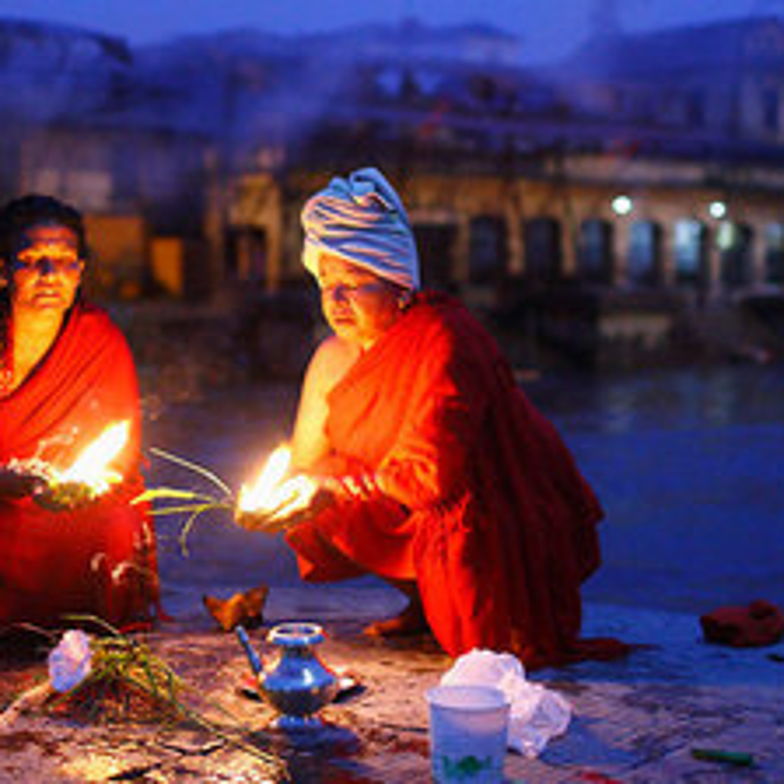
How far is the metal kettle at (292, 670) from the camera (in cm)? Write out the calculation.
Edges: (289, 622), (289, 730)
Physical size ≈ 29.6 cm
Size in pixels = 730 - 622 = 108 px
Focal length ≈ 1380 px
Distance = focal length * physical size / size in pixels = 1380 * 29.6 / 108 = 378.2 cm
